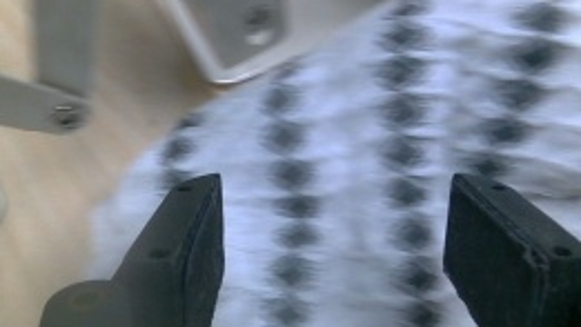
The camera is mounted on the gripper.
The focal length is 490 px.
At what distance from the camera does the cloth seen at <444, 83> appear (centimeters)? roughly 13.8 centimeters
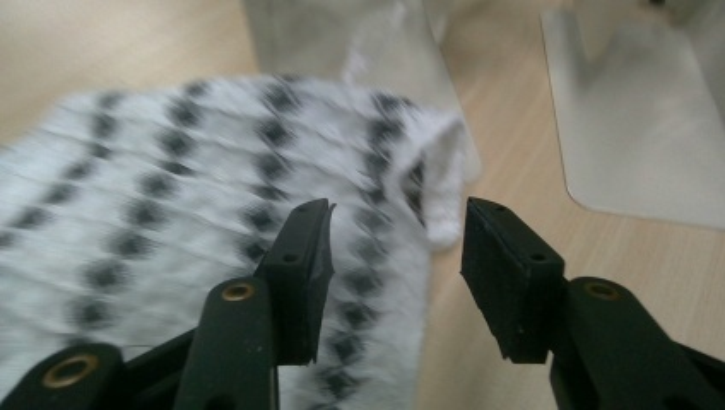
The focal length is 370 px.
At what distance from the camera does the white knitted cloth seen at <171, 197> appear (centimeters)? roughly 14.4 centimeters
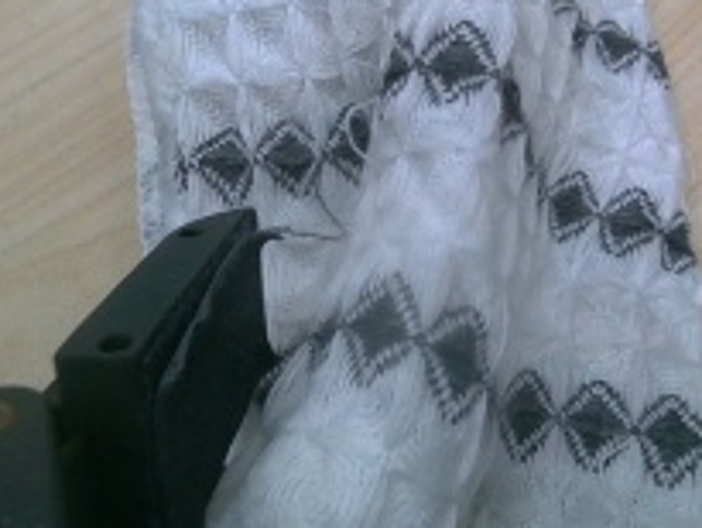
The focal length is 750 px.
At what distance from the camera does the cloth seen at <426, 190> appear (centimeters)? roughly 9.0 centimeters
